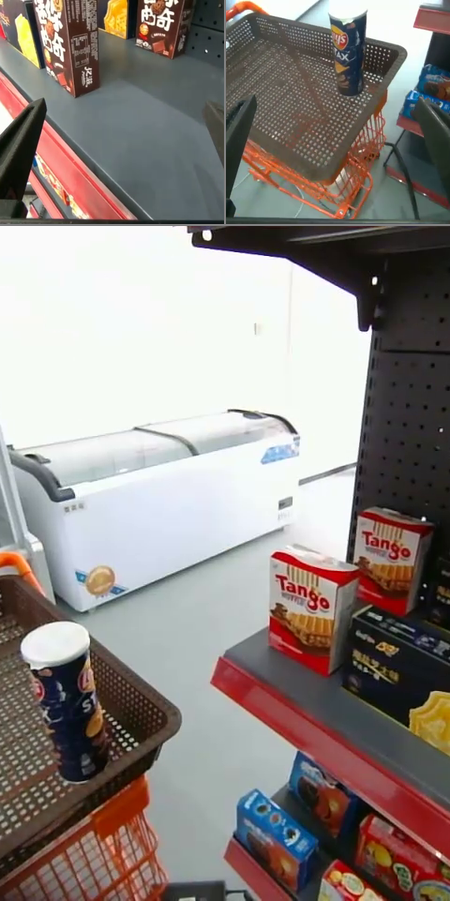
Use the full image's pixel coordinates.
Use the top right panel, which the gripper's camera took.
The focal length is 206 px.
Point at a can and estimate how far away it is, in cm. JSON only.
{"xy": [348, 53], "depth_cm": 39.4}
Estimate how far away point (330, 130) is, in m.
0.472
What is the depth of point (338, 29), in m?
0.356
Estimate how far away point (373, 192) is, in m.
1.041
